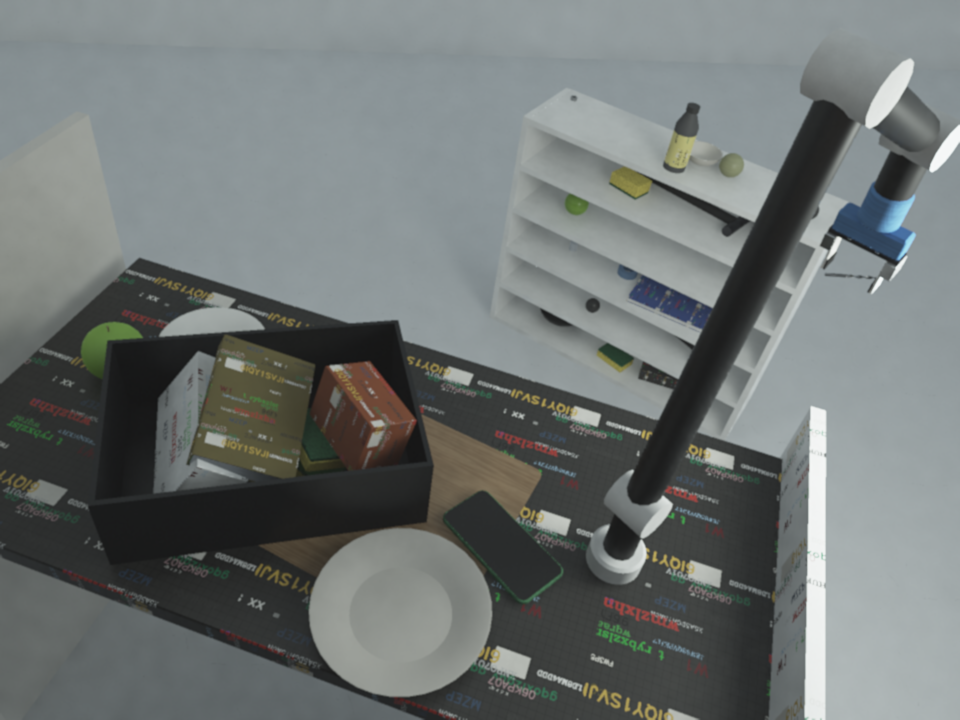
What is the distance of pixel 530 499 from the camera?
1082 mm

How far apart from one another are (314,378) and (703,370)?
0.596 meters

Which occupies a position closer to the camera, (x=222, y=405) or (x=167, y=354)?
(x=222, y=405)

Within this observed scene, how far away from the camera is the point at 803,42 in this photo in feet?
13.380

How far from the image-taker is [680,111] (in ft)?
11.899

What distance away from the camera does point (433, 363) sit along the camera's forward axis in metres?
1.244

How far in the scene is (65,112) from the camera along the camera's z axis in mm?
3010

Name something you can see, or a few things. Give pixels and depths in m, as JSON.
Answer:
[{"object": "plate", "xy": [400, 612], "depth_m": 0.939}, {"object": "box", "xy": [361, 416], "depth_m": 0.953}]

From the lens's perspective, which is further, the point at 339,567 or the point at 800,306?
the point at 800,306

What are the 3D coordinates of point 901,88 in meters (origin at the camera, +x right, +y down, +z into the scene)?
(0.321, -0.207, 0.608)

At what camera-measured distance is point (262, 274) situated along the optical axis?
2483 millimetres

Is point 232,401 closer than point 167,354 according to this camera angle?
Yes

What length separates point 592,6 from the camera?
373.2cm

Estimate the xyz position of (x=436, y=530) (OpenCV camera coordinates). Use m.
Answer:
(-0.056, 0.220, 1.029)

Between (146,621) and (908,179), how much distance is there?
1585 millimetres

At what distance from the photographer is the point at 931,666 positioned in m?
1.798

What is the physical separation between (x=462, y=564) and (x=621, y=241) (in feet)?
4.377

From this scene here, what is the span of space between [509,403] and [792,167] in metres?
0.631
